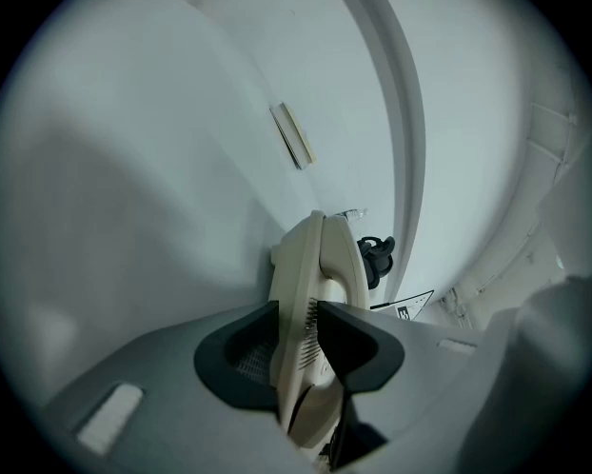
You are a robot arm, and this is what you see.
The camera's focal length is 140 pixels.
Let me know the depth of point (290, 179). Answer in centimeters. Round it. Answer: 36 centimeters
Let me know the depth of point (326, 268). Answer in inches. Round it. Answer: 4 inches
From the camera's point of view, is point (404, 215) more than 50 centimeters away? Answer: yes
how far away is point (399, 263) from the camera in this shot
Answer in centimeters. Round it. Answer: 150 centimeters
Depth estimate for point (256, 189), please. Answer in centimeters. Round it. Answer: 18 centimeters
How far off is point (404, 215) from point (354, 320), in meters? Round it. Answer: 1.38 meters
